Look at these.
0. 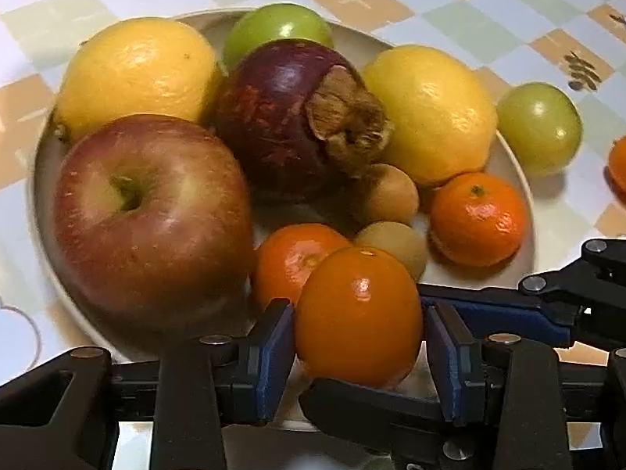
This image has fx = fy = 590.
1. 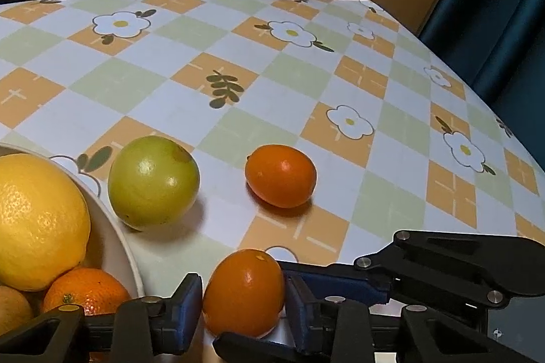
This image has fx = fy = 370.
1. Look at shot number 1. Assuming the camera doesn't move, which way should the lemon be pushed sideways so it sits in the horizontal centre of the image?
right
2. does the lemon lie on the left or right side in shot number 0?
right
